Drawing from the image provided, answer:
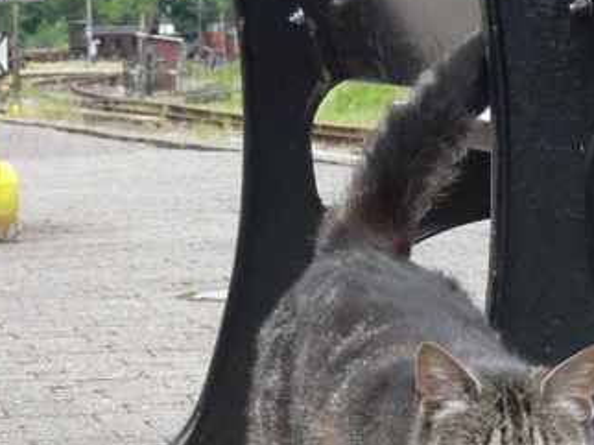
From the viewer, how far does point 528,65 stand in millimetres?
4037

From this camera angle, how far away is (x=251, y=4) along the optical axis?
19.0ft

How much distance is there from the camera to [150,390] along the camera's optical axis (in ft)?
24.7

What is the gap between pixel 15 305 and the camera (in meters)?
9.81

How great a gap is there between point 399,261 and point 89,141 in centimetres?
2011

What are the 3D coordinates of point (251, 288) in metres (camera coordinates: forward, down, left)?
(5.94, 0.20, 0.13)

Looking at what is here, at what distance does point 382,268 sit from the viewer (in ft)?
13.6

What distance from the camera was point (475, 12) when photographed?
4.68m

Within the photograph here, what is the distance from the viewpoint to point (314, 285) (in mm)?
4226

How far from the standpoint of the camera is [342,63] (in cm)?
588

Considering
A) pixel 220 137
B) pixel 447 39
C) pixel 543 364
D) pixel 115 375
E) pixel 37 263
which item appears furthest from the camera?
pixel 220 137

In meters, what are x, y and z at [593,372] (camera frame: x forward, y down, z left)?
(3.49, 0.26, -0.51)

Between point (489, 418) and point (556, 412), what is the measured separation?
0.48ft

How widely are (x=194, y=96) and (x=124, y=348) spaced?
137 feet

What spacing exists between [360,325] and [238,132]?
22.7m

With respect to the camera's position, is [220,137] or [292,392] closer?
[292,392]

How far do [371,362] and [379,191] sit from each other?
62 cm

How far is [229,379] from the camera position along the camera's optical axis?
236 inches

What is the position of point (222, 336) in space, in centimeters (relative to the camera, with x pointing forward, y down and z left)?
(597, 34, 22)

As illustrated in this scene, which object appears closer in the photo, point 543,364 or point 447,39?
point 543,364

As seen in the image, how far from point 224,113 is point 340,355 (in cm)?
2663

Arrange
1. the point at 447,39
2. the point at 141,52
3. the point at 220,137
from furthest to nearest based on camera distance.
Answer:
the point at 141,52 > the point at 220,137 > the point at 447,39
